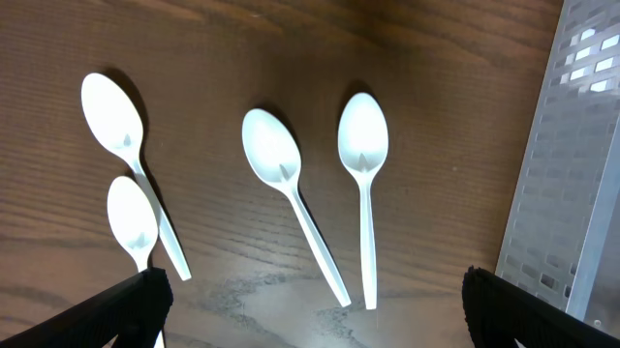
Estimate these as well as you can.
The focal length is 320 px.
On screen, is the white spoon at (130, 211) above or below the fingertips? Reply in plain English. In the frame, the white spoon at (130, 211) is above the fingertips.
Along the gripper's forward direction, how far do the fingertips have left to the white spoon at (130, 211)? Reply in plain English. The white spoon at (130, 211): 12.8 cm.
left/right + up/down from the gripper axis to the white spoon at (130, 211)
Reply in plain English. You'd move 13.7 cm to the left and 5.6 cm down.
